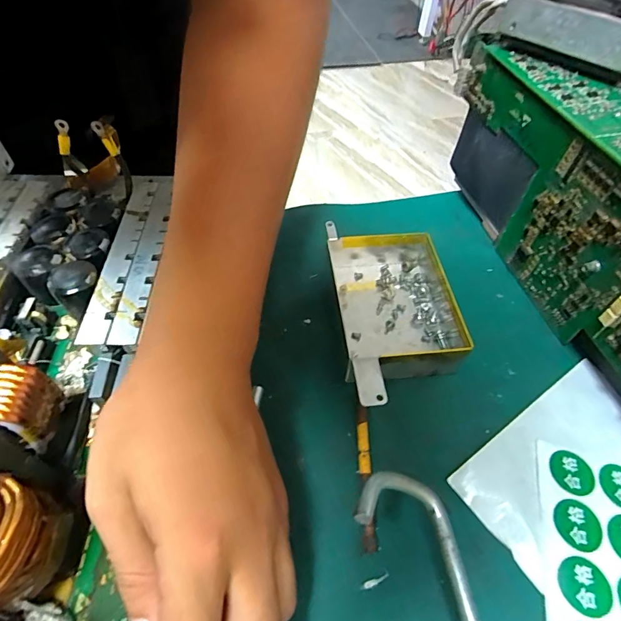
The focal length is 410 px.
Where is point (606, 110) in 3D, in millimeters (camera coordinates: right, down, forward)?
(183, -123, 253)

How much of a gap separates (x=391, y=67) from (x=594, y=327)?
257.5 centimetres

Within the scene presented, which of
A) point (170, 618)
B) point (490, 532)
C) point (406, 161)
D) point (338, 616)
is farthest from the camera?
point (406, 161)

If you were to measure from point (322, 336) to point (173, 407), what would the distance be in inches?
5.59

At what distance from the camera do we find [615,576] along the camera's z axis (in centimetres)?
19.9

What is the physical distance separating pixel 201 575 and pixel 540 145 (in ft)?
1.00

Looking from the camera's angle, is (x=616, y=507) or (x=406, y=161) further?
(x=406, y=161)

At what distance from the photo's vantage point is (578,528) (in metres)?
0.21

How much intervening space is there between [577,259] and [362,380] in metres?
0.16

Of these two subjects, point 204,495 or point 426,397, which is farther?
point 426,397

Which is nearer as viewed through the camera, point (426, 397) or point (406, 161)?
point (426, 397)

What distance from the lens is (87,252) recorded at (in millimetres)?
278

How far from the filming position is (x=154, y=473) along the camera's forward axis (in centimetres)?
15.0

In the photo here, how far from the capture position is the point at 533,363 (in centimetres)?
27.4

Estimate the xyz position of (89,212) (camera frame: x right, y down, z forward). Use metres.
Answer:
(-0.161, -0.071, 0.298)

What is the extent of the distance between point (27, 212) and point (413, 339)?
0.29 meters

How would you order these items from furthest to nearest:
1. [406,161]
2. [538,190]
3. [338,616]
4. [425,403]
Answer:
[406,161] → [538,190] → [425,403] → [338,616]

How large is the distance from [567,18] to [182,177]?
0.26 metres

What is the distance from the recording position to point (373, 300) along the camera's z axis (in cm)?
30.3

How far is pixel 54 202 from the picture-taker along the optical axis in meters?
0.31

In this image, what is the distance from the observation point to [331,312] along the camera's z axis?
290 mm

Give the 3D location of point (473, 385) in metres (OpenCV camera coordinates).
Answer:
(0.105, 0.048, 0.263)

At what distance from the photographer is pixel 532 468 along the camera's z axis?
0.752 feet
